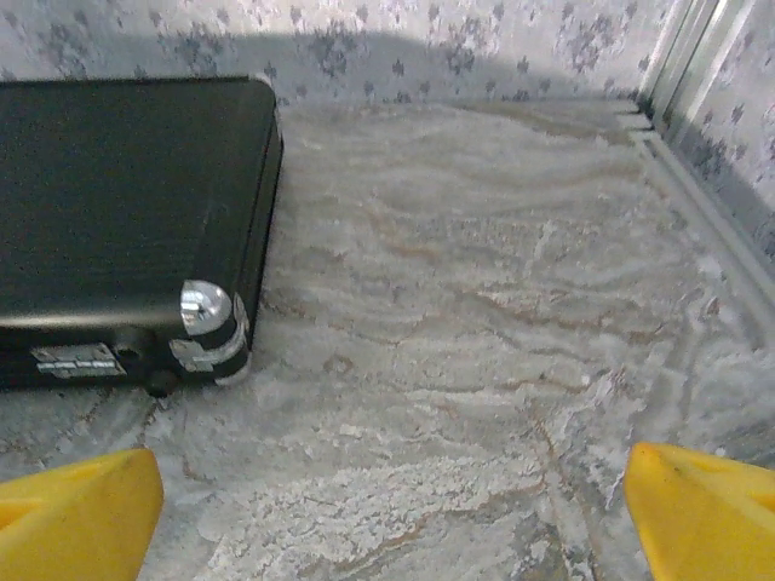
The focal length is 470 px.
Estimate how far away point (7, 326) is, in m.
0.180
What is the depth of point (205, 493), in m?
0.199
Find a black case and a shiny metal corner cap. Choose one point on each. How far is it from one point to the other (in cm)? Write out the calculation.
Black case: pixel (121, 194), depth ≈ 22.4 cm
Shiny metal corner cap: pixel (204, 305), depth ≈ 18.8 cm
Offset in the image plane ≈ 7.5 cm
Depth offset = 22.4 − 18.8 = 3.6 cm
Total distance = √(offset in the image plane² + depth offset²) = √(7.5² + 3.6²) = 8.3 cm
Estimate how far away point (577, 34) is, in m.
0.419
